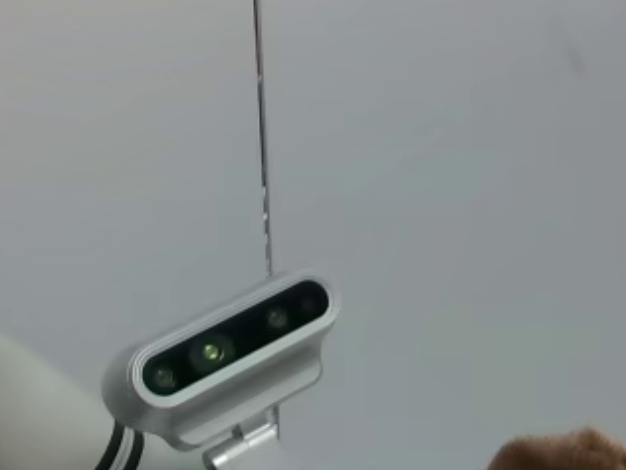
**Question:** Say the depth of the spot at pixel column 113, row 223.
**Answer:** approx. 87.0 centimeters

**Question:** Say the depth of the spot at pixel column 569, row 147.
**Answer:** approx. 90.7 centimeters

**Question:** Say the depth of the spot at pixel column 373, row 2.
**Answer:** approx. 87.7 centimeters

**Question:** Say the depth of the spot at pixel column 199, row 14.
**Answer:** approx. 86.2 centimeters

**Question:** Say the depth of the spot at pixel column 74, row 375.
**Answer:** approx. 87.6 centimeters

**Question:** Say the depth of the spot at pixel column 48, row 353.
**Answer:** approx. 87.2 centimeters

